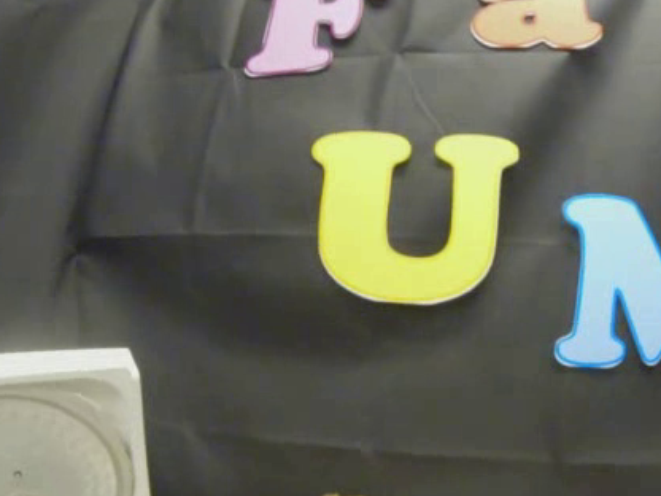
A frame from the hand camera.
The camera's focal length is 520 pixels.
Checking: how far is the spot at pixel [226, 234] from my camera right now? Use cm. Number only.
97

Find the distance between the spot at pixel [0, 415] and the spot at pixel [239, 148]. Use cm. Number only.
75

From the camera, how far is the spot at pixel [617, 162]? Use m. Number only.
0.78

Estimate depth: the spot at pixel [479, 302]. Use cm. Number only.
83

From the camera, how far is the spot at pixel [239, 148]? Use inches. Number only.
39

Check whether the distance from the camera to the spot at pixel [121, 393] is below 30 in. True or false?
True

